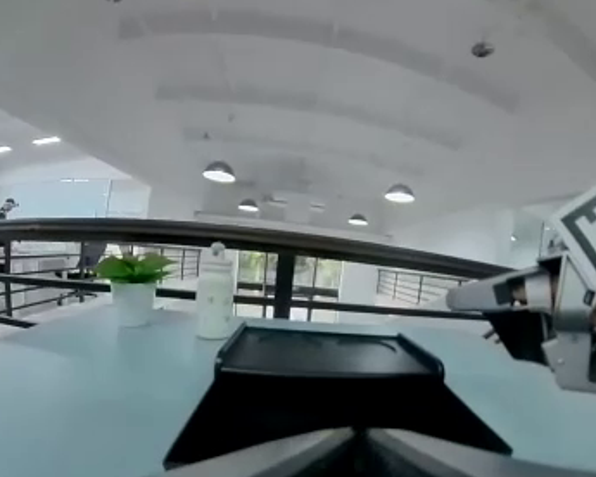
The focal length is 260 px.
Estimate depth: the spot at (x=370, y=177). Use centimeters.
Maybe 618 cm.
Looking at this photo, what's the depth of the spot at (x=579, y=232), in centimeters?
Roughly 12 cm.
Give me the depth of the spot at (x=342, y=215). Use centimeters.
Close to 717 cm.
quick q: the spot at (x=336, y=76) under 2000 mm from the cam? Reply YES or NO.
NO
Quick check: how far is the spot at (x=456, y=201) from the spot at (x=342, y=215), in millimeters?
Around 3084 mm, point to point.
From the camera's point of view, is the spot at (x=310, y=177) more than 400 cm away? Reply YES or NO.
YES
